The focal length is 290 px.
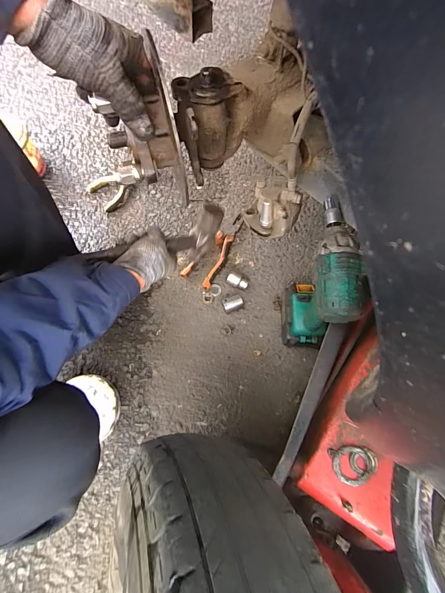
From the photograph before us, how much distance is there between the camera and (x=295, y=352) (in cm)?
56.9

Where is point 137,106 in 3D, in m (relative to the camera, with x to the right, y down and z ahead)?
(-0.080, -0.181, 0.277)

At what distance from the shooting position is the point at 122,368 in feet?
1.846

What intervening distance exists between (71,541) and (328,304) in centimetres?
56.0

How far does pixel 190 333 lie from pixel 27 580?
46.7 centimetres

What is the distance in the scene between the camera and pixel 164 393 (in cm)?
54.8

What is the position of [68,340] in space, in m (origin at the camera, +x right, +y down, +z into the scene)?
(-0.169, 0.048, 0.319)

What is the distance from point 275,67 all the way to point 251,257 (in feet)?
1.128

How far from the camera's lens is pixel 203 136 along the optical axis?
1.152ft

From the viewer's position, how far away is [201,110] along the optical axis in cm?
32.1

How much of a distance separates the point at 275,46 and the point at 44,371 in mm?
441

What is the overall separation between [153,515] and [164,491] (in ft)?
0.047

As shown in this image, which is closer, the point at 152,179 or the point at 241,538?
the point at 241,538

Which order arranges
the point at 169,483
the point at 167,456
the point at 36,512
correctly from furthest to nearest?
the point at 36,512 → the point at 167,456 → the point at 169,483

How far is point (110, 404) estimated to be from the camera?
52.6 cm

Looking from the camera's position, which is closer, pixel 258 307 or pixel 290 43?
pixel 290 43

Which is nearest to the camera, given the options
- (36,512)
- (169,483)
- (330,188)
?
(169,483)

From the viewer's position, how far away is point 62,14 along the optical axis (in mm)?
235

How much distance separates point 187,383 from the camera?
553mm

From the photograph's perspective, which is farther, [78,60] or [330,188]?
[330,188]

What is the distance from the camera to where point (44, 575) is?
466 millimetres

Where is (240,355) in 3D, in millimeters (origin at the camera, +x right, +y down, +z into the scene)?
(35, 115, 568)

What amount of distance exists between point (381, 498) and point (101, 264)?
1.515ft
